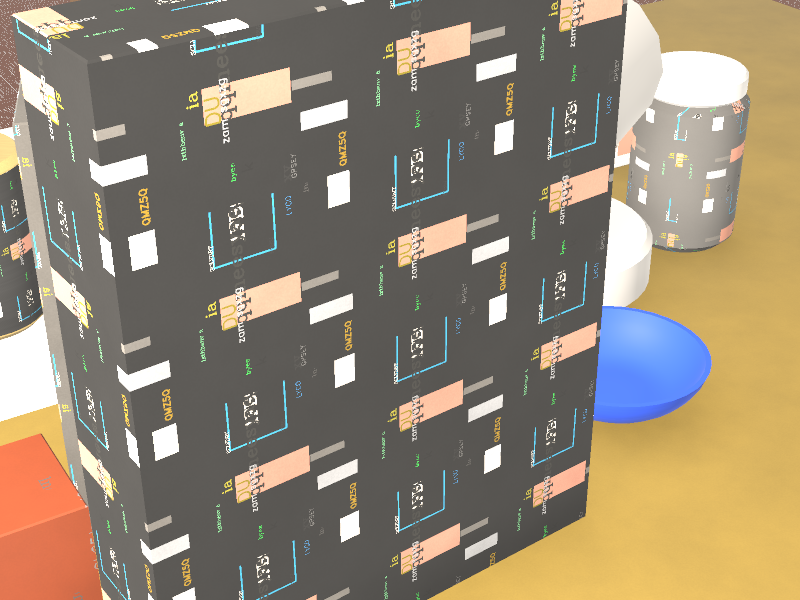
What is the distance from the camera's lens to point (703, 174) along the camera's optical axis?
33.52 inches

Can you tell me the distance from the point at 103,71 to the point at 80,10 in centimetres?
4.9

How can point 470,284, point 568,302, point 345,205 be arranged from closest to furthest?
point 345,205, point 470,284, point 568,302

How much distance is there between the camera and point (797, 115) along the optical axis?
1.094 metres

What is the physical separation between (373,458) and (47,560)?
0.153 meters

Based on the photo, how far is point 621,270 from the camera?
0.800m

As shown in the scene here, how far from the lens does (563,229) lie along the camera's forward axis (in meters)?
0.551

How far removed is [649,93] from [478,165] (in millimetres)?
335

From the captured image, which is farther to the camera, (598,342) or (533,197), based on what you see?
(598,342)

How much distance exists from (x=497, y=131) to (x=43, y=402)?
13.85 inches

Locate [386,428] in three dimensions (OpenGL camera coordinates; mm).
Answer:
(-5, -52, -534)

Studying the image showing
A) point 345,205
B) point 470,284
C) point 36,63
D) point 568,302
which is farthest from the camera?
point 568,302

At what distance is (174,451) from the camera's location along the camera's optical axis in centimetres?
47.2

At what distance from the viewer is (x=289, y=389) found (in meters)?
0.493

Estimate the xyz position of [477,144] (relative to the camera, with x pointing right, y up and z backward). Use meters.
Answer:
(0.029, 0.059, -0.501)

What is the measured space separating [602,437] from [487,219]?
225 millimetres

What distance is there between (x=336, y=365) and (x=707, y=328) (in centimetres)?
36.5

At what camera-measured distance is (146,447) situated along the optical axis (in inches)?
18.23

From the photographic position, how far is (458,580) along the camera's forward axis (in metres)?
0.606

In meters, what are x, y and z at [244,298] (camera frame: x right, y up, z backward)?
(-0.054, 0.001, -0.463)

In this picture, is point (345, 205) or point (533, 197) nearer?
point (345, 205)

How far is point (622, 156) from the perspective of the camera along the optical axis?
100.3 centimetres
